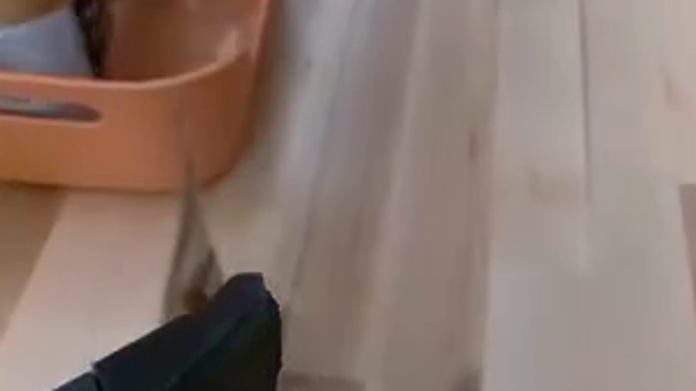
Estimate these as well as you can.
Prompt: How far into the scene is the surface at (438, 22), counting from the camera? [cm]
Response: about 40.0 cm

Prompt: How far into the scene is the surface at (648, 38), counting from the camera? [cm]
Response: about 40.0 cm

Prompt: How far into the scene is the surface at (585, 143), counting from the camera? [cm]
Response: about 35.4 cm

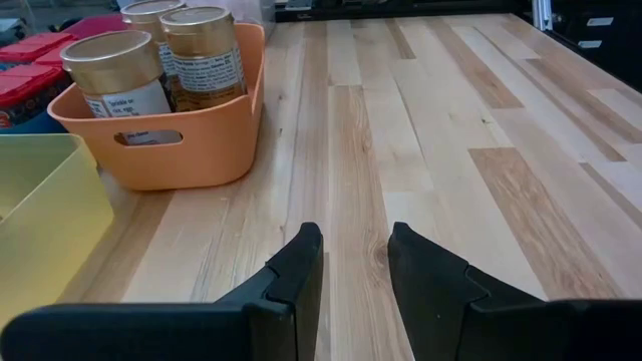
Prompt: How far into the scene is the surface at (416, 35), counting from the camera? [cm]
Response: about 48.1 cm

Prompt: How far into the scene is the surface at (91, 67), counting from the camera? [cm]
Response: about 20.7 cm

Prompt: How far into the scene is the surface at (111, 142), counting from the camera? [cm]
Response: about 23.2 cm

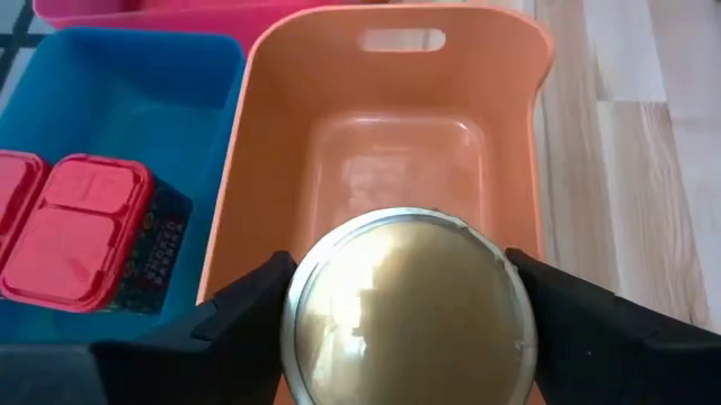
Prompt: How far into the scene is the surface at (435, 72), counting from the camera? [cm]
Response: about 21.2 cm

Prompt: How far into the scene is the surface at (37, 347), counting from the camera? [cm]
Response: about 3.5 cm

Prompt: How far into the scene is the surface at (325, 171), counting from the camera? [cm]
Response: about 23.8 cm

